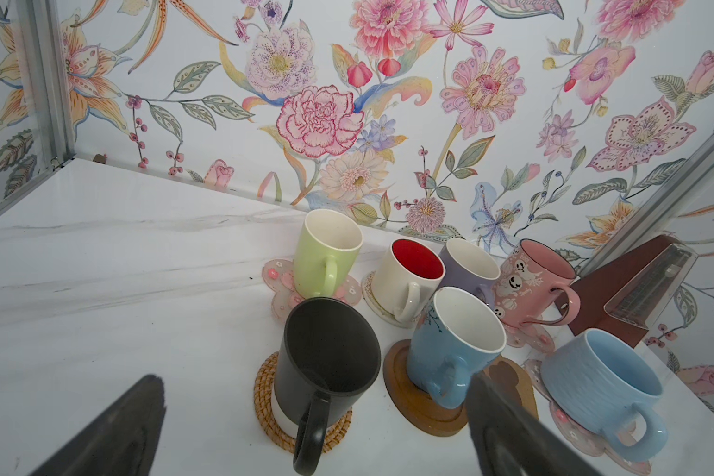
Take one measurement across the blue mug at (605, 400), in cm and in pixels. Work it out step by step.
Actual size ≈ 12.1 cm
Edges: (582, 426), (643, 361)
Size in the image = √((643 - 582)² + (426 - 361)²) = 89 px
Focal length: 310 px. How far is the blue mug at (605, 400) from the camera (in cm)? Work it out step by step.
Distance = focal length × actual size / size in the image = 310 × 12.1 / 89 = 42.1 cm
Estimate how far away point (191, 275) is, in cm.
41.8
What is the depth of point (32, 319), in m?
0.32
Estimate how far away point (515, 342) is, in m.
0.51
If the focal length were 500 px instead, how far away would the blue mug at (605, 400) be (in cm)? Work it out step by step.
Distance = focal length × actual size / size in the image = 500 × 12.1 / 89 = 68.0 cm
